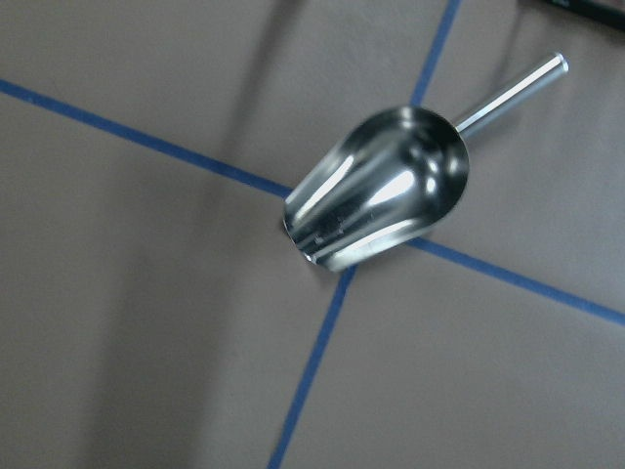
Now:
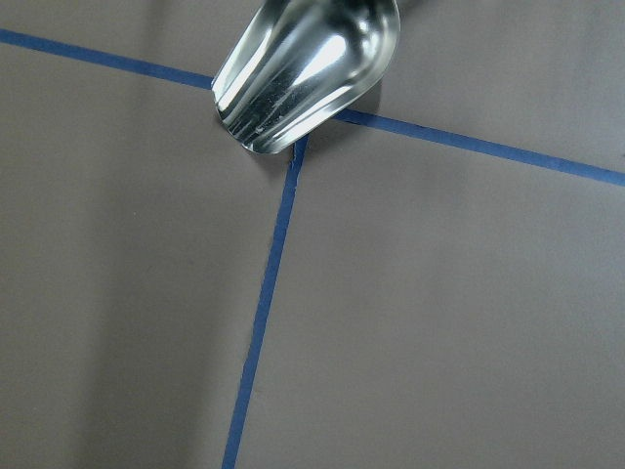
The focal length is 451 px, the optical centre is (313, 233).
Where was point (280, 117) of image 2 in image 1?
[343, 236]
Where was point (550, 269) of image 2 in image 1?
[567, 401]
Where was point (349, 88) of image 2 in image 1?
[413, 221]
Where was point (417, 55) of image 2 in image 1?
[474, 189]
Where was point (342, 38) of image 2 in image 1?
[411, 174]
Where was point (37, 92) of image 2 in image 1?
[115, 176]
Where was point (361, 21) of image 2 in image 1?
[433, 163]
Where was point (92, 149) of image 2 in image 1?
[159, 236]
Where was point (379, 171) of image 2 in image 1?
[424, 292]
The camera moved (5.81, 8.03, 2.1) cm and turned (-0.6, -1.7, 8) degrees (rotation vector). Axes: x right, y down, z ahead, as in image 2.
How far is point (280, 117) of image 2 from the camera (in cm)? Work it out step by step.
Same point in image 1: (343, 236)
Lens distortion: small
Without the rotation = (343, 236) rotated by (0.6, 1.7, -8) degrees = (356, 226)
Shift in y = 226 - 117 = 109 px
Pixels from centre = 226 - 233 = -7 px
Depth = (focal length * move down - pixels from centre * move ahead) / shift = (451 * 8.03 - (-7) * 2.1) / 109 = (3621.53 - (-14.7)) / 109 = 3636.23 / 109 = 33.4 cm
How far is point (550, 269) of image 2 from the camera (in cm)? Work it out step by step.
Same point in image 1: (567, 401)
Lens distortion: small
Without the rotation = (567, 401) rotated by (0.6, 1.7, -8) degrees = (605, 360)
Shift in y = 360 - 269 = 91 px
Pixels from centre = 360 - 233 = 127 px
Depth = (focal length * move down - pixels from centre * move ahead) / shift = (451 * 8.03 - 127 * 2.1) / 91 = (3621.53 - 266.7) / 91 = 3354.83 / 91 = 36.9 cm
